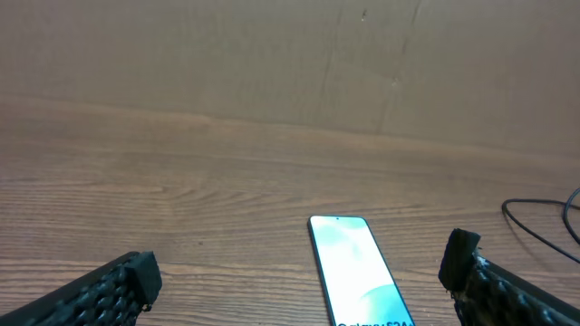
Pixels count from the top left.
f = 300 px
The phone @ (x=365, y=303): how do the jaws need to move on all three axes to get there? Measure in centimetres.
6.9 centimetres right, then 16.3 centimetres down, then 11.5 centimetres forward
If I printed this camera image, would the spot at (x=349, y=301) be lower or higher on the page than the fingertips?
lower
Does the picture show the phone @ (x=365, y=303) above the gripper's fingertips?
no
